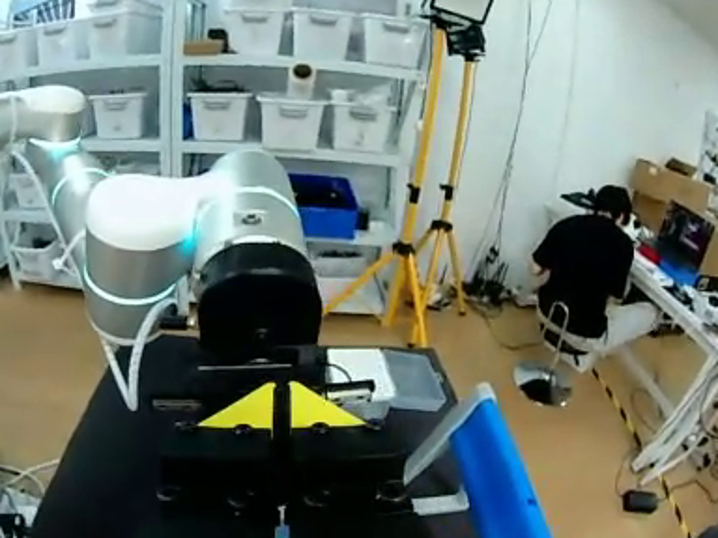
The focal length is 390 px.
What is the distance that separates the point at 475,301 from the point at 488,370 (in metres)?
0.725

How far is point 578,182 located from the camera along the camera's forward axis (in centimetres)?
260.2

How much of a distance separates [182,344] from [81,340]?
54.19 inches

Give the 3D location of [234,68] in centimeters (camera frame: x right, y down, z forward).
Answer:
(-64.2, -109.6, 186.8)

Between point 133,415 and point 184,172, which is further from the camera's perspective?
point 184,172

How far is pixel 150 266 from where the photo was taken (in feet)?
1.017

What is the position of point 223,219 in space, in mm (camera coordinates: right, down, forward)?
(-107, -39, 298)

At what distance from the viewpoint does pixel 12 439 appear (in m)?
1.013

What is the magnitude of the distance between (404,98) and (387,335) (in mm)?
1313

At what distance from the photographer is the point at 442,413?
70.5 cm

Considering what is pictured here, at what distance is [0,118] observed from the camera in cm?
36.5

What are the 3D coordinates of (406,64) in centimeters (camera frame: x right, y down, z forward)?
(25.1, -92.1, 162.6)

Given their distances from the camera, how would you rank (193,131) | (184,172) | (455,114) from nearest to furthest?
(193,131), (184,172), (455,114)

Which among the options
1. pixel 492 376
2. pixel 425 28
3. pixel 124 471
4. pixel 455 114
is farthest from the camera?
pixel 455 114

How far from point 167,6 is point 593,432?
9.457ft

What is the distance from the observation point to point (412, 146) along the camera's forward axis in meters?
2.192

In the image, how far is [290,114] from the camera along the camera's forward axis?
5.133 ft

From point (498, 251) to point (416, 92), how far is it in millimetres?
1240

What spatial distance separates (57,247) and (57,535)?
6.679 feet

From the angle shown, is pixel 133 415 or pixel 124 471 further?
pixel 133 415

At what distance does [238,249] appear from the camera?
0.662ft

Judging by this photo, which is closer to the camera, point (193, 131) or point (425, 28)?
point (425, 28)

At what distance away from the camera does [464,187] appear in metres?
2.472
